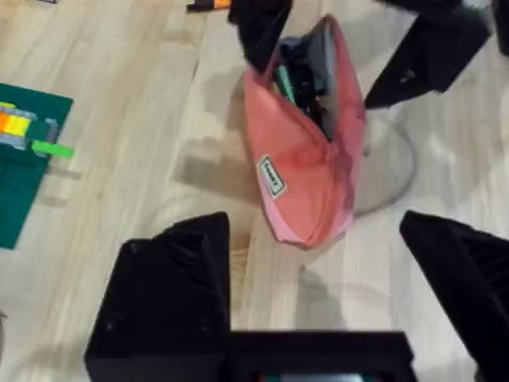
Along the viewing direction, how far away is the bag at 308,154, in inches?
12.0 in.
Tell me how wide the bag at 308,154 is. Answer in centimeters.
10.5 cm.
